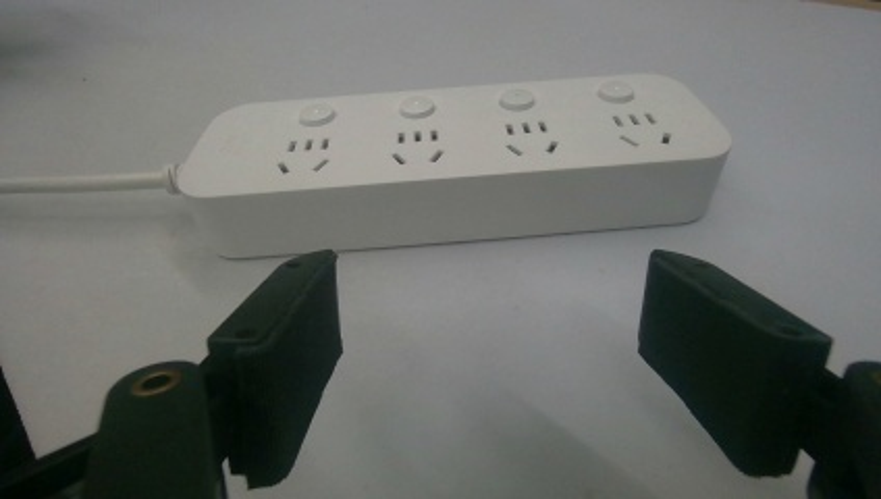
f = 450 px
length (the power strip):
196mm
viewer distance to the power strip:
158mm
